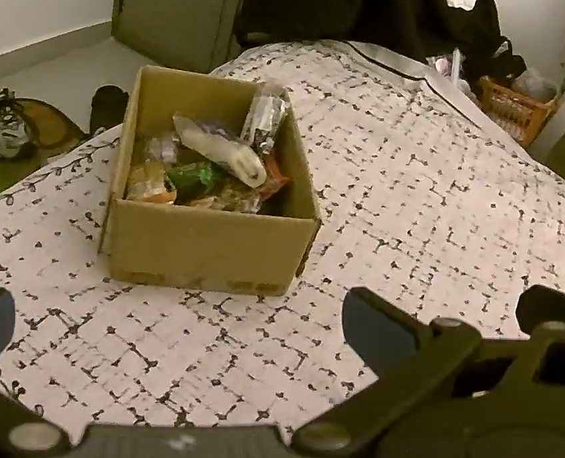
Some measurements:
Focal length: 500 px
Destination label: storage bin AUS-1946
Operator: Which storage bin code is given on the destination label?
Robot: AUS-1946
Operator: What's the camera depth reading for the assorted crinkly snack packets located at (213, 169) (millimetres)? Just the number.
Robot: 434
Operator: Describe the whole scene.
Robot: An open container full of plastic-wrapped items sits on a pale, dark-patterned cloth in a room. Dark gripper parts show along the bottom edge, and shoes and some dark fabric are visible in the background.
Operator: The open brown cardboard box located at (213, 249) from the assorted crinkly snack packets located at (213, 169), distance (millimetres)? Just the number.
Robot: 95
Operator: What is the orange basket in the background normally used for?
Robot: It is normally used for holding and carrying household items.
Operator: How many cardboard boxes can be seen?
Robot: There is one cardboard box.
